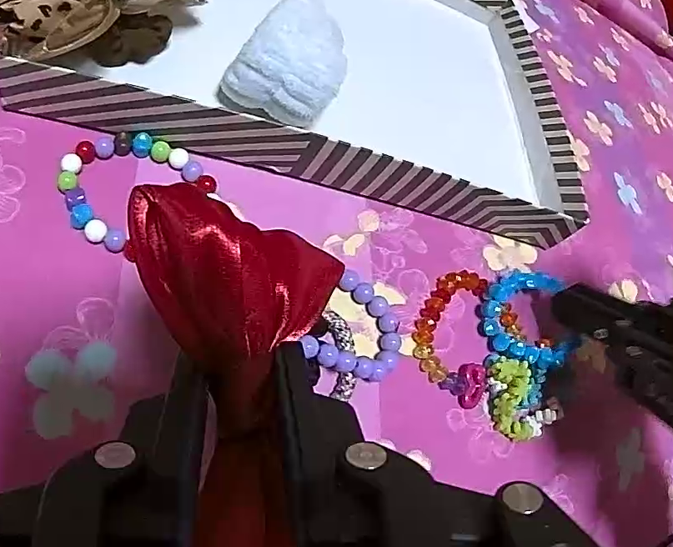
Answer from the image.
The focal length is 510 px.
**what is distance of the spot at pixel (652, 87) to the camera
Answer in millimeters. Digits only.**
579

**what is distance of the spot at pixel (618, 146) to the camera
Answer in millimeters. Digits only.**
437

**what is distance of the spot at pixel (316, 11) to the camera
Answer in millimeters. Digits only.**
236

**what is distance of the spot at pixel (323, 464) to the camera
Answer in millimeters. Digits only.**
78

**what is distance of the spot at pixel (20, 27) to the camera
Answer in millimeters. Digits only.**
161

